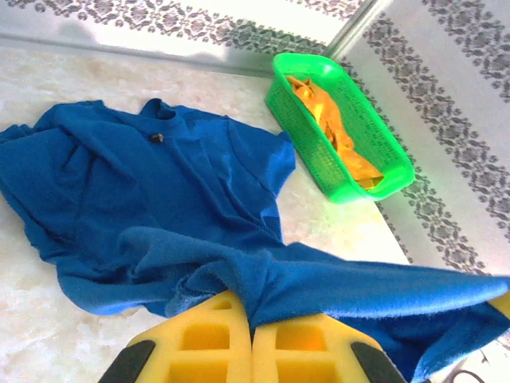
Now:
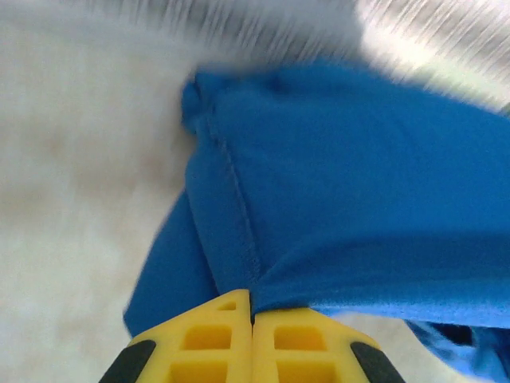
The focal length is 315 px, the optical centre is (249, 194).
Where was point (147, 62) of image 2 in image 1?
out of view
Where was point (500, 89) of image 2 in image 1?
[319, 31]
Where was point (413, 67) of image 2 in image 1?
[233, 19]
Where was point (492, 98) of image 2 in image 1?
[316, 40]
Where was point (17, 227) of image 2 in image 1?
out of view
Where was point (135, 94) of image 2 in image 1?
out of view
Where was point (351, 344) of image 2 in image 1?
on the gripper
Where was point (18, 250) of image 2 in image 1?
out of view
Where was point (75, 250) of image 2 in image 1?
out of view
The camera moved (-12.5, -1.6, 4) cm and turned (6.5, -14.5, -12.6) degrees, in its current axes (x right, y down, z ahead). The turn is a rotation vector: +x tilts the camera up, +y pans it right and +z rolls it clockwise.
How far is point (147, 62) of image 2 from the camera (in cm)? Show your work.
In image 1: out of view, so can't triangulate
Depth ≈ 47.3 cm
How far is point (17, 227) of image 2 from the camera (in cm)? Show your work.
In image 1: out of view, so can't triangulate
Depth ≈ 30.0 cm
